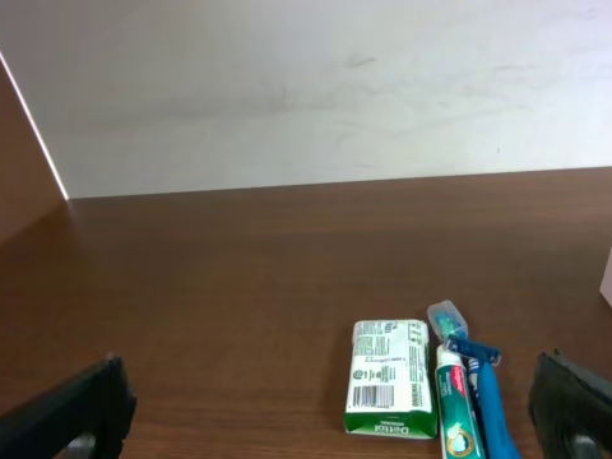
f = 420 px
- How far into the scene is the spot at x=205, y=105, counting from the camera?
- Around 60.4 centimetres.
- What's the depth to the toothpaste tube at pixel x=458, y=415?
- Estimated at 24.6 centimetres.
- Which of these two is further from the camera: the spot at x=384, y=167, the spot at x=496, y=242?
- The spot at x=384, y=167 is the more distant one.
- From the toothpaste tube at pixel x=458, y=415, how far is the spot at x=381, y=314?
- 12.7 centimetres or so.
